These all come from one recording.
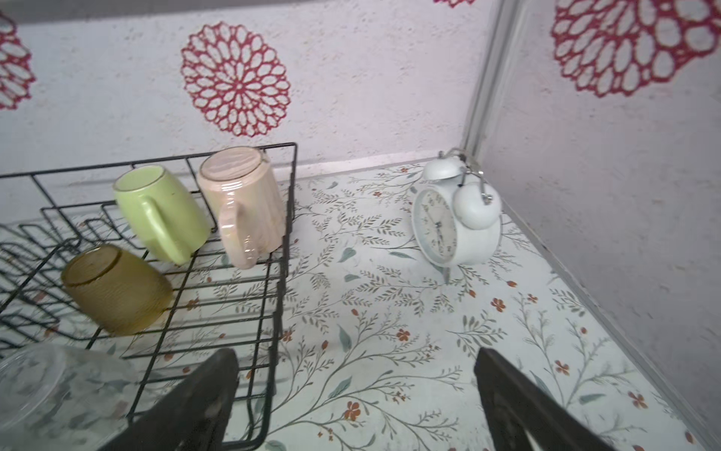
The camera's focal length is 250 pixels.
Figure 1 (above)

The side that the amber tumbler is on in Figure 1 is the left.
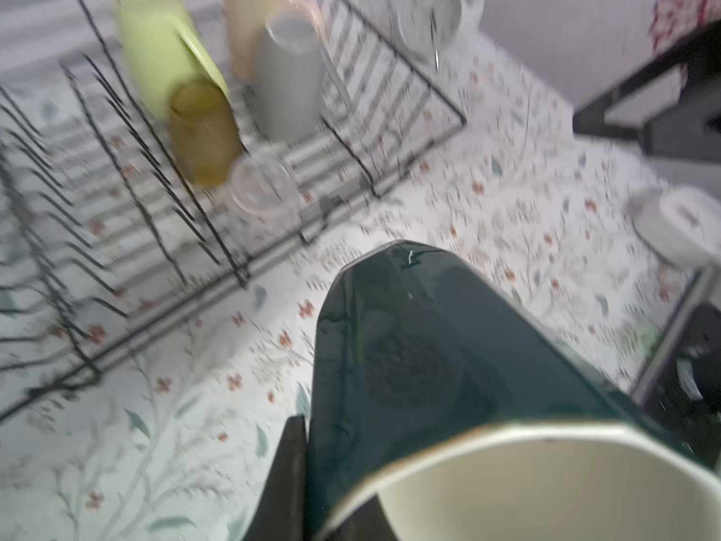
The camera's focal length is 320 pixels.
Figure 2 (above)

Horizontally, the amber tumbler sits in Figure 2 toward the left.
